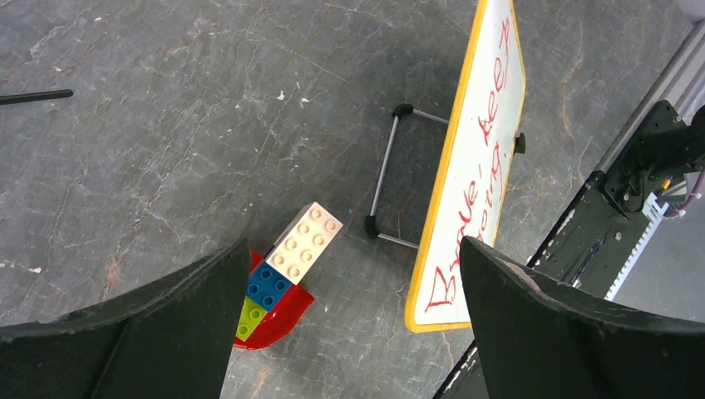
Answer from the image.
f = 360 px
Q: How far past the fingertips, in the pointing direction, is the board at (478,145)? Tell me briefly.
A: Approximately 0.146 meters.
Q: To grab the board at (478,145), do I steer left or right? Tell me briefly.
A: Going by the photo, right.
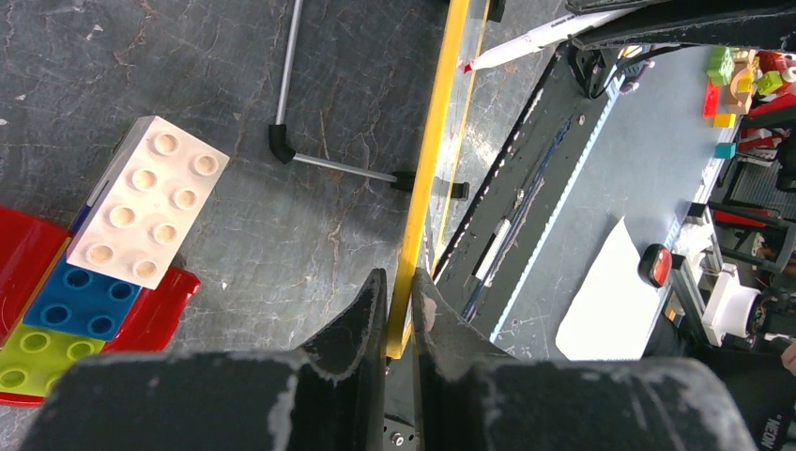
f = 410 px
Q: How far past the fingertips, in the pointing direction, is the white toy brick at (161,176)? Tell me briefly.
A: Approximately 0.037 meters.
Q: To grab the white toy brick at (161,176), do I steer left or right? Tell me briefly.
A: Going by the photo, left.
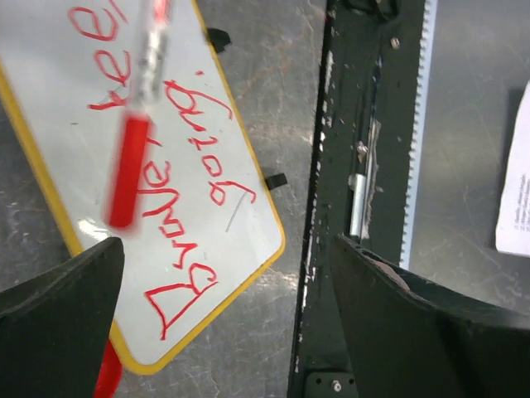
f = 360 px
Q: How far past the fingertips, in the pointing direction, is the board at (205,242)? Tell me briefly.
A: Approximately 0.074 meters.
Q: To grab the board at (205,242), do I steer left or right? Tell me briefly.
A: Going by the photo, left.
